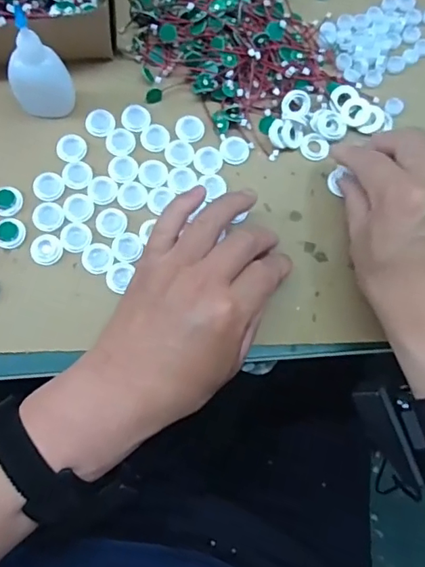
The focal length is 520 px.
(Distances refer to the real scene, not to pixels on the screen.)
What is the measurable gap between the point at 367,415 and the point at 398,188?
15.9 cm

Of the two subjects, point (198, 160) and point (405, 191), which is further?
point (198, 160)

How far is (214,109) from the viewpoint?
42.2 centimetres

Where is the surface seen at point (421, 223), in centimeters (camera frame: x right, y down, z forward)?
(12.7, -3.7, 32.8)

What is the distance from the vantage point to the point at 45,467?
303 millimetres

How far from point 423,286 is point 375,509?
2.893 ft

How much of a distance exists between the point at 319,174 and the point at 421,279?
0.129 metres

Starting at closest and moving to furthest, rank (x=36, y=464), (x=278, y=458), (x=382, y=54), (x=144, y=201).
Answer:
(x=36, y=464) < (x=144, y=201) < (x=382, y=54) < (x=278, y=458)

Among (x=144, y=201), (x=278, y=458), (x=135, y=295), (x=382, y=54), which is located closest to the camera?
(x=135, y=295)

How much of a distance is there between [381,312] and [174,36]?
0.273 metres

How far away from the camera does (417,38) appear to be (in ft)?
1.489

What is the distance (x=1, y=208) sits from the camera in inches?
14.91

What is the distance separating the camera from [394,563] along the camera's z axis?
3.467 feet

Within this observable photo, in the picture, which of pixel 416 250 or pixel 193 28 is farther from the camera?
pixel 193 28

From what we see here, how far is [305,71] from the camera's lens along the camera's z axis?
1.385 ft

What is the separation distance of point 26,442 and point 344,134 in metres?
0.326

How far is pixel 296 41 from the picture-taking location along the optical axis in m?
0.433

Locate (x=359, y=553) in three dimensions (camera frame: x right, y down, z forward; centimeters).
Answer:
(14.9, 27.5, 56.1)

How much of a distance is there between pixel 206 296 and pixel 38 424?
0.128m

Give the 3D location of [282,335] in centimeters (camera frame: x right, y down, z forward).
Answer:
(5.0, 3.8, 38.8)

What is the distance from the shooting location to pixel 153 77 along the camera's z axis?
415 mm

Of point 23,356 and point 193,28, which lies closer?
point 23,356

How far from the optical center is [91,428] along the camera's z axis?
1.029ft
